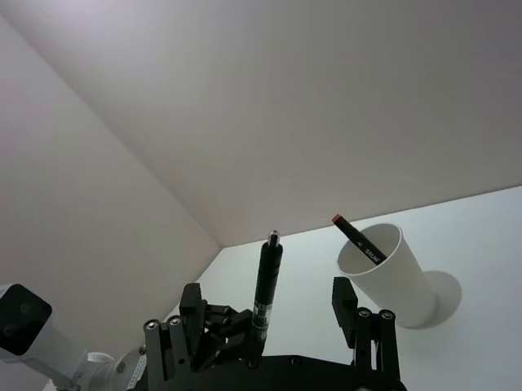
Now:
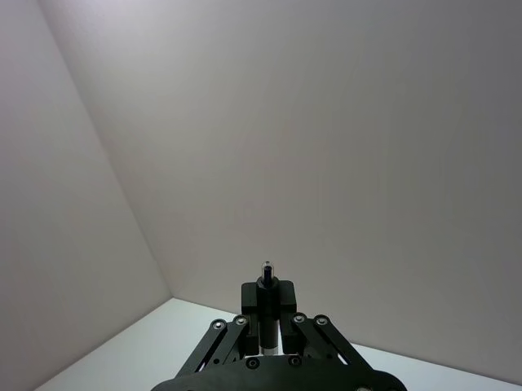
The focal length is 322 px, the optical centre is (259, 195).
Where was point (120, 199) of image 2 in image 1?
[148, 177]
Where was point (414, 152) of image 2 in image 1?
[388, 22]
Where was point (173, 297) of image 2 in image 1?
[224, 247]
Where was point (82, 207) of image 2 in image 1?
[120, 193]
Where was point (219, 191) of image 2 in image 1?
[234, 131]
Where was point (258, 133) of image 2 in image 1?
[251, 62]
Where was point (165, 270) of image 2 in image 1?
[208, 226]
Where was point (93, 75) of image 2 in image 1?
[85, 72]
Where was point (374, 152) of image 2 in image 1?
[355, 37]
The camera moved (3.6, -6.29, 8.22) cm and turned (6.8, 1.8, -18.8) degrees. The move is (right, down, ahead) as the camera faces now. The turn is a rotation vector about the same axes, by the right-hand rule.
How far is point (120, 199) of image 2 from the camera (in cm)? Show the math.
In image 1: (148, 177)
Lens distortion: small
With the camera's turn undone = (148, 177) rotated by (-6.8, -1.8, 18.8) degrees = (143, 178)
Disparity in x = 143 - 120 = 23 px
Pixels from centre = 143 - 259 = -116 px
Depth = (focal length * move right - pixels from centre * move ahead) / disparity = (322 * 3.6 - (-116) * 8.22) / 23 = (1159.2 - (-953.52)) / 23 = 2112.72 / 23 = 91.9 cm
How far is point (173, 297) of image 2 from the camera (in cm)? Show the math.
In image 1: (224, 247)
Lens distortion: small
With the camera's turn undone = (224, 247) rotated by (-6.8, -1.8, 18.8) degrees = (191, 270)
Disparity in y = 270 - 297 = -27 px
Pixels from centre = 270 - 195 = 75 px
Depth = (focal length * move down - pixels from centre * move ahead) / disparity = (322 * (-6.29) - 75 * 8.22) / (-27) = (-2025.38 - 616.5) / (-27) = -2641.88 / (-27) = 97.8 cm
